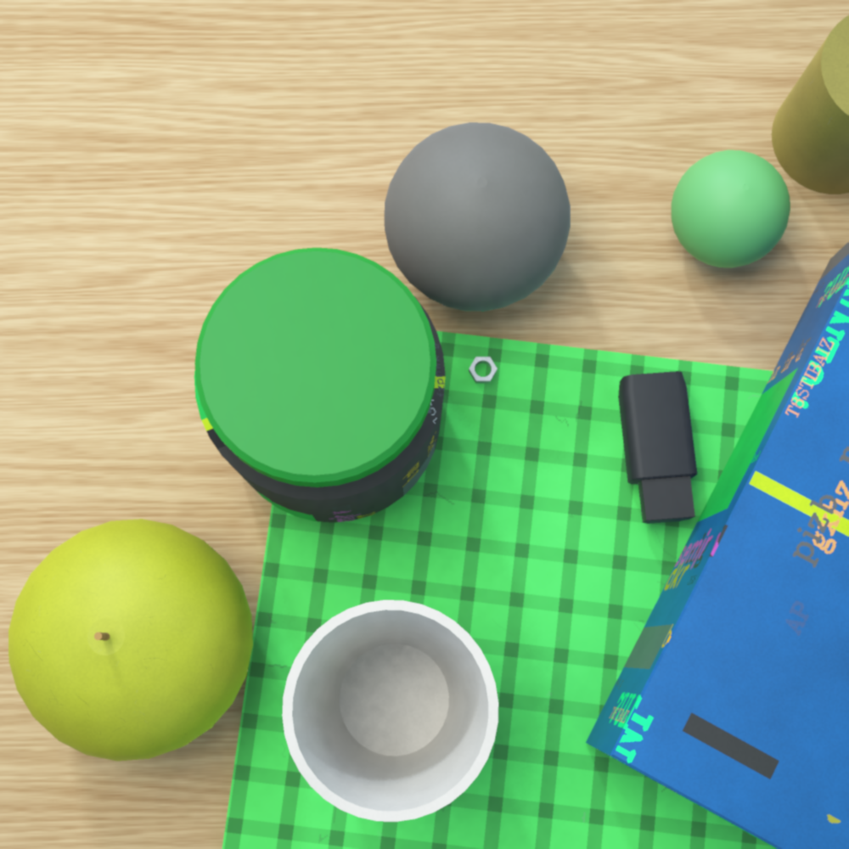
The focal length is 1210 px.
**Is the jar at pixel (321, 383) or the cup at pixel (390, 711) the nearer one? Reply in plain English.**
The jar is the nearer one.

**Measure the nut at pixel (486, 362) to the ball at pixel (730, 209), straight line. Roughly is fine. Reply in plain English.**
roughly 109 millimetres

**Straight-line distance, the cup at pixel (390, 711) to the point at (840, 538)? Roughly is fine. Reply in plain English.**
Best guess: 174 millimetres.

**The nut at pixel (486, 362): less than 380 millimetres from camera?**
Nope

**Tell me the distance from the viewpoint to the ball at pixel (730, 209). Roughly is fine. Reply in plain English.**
Approximately 454 millimetres.

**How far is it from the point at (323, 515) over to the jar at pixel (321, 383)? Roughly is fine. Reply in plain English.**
Looks like 76 millimetres.

